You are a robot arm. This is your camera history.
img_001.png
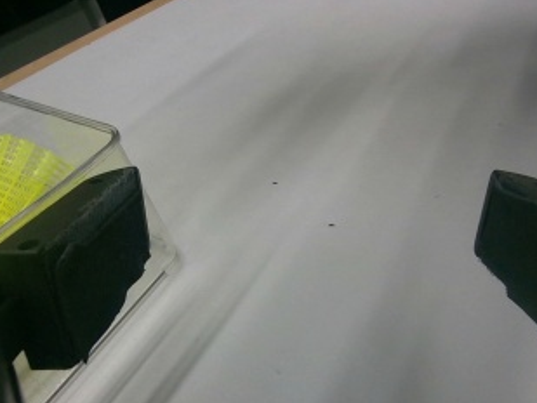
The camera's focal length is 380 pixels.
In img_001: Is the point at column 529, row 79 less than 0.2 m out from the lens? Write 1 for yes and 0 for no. 0
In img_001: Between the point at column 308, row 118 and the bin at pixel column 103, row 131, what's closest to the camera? The bin at pixel column 103, row 131
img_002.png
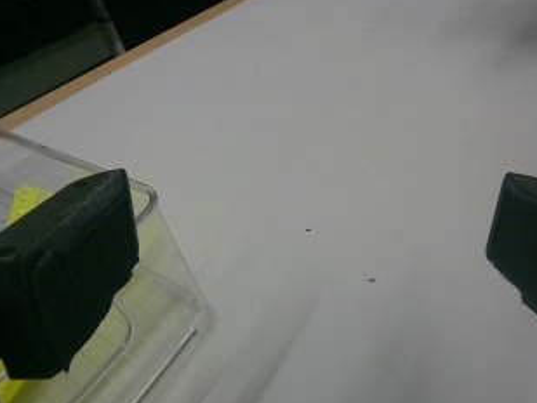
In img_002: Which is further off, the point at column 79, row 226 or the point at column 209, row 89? The point at column 209, row 89
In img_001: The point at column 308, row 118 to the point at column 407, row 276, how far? 0.142 m
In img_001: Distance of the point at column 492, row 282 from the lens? 0.159 m
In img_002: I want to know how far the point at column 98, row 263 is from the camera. 0.076 m
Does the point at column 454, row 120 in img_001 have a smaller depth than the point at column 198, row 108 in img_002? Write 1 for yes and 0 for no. 1
